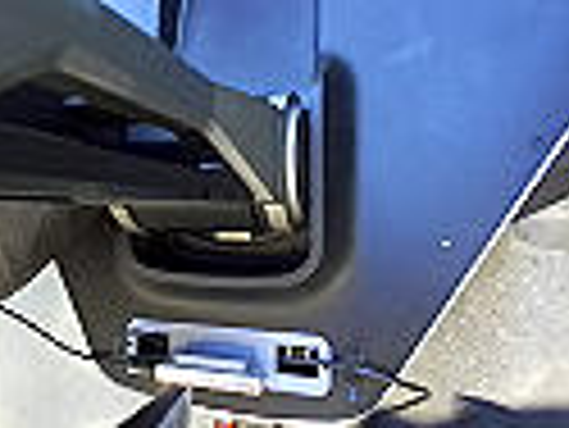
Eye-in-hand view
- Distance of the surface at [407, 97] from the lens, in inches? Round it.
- 15 in
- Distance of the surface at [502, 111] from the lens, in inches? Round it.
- 14 in
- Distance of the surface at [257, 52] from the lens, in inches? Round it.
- 18 in
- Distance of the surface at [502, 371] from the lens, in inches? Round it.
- 24 in
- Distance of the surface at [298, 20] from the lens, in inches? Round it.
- 18 in
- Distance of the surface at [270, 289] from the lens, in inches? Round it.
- 15 in
